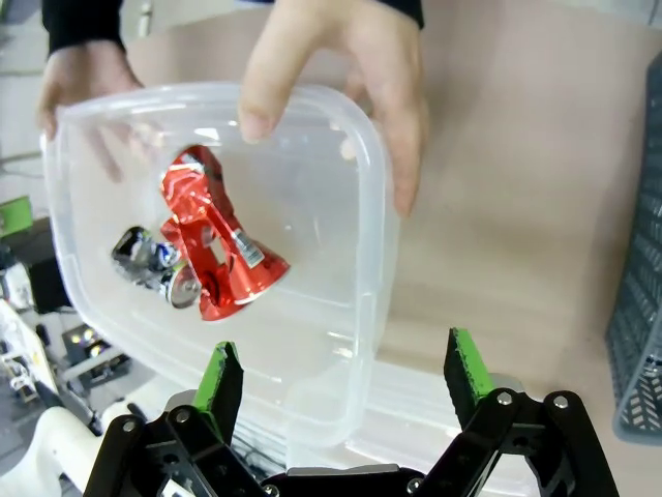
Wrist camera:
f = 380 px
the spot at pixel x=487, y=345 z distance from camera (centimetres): 34.9
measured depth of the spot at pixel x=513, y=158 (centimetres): 29.7
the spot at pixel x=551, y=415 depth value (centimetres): 8.3
